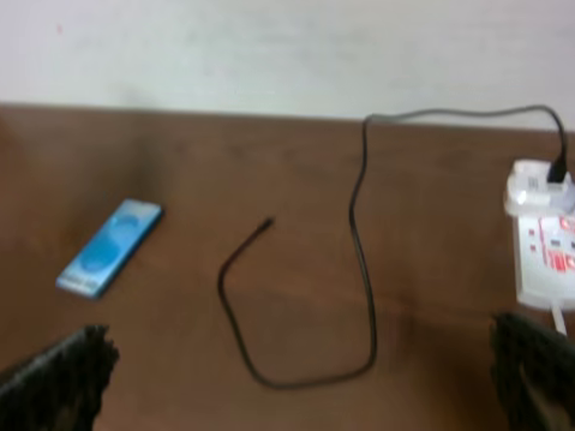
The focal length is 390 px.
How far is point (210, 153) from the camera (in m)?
0.663
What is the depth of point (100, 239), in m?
0.547
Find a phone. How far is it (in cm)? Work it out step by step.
Position in the image: (88, 274)
Opposite edges: (74, 292), (148, 203)
Size in the image = √((148 − 74)² + (292 − 203)²) = 116 px
Real size ≈ 15.6 cm
Depth = focal length × real size ÷ size in the image = 390 × 15.6 ÷ 116 = 52.4 cm
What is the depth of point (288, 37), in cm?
59.3
